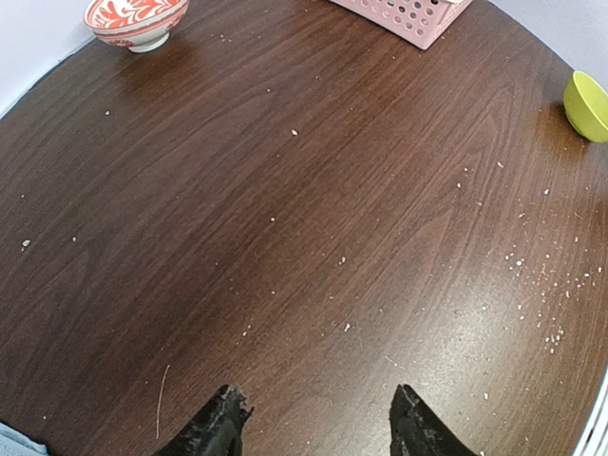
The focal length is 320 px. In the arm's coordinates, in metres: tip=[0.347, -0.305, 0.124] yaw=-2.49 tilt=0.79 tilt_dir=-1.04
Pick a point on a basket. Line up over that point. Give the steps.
Basket: pixel (419, 21)
Spot straight below the gripper: (294, 376)
Offset right in the image ≈ 0.123 m
Offset up in the image ≈ 0.338 m
Image right, in the arm's axes = (cos(yaw), sin(yaw)) = (cos(-2.49), sin(-2.49)) = (-0.795, -0.606)
Image up, in the arm's axes = (-sin(yaw), cos(yaw)) = (0.606, -0.795)
Move = offset right * image right + offset up * image up = 0.123 * (-0.795, -0.606) + 0.338 * (0.606, -0.795) = (0.107, -0.343) m
Target = tip + move = (0.347, -0.305) + (0.107, -0.343) = (0.454, -0.648) m
Distance to move = sqrt(0.107^2 + (-0.343)^2) = 0.359 m
Lined up already (within 0.02 m)? 0.359 >= 0.02, so no
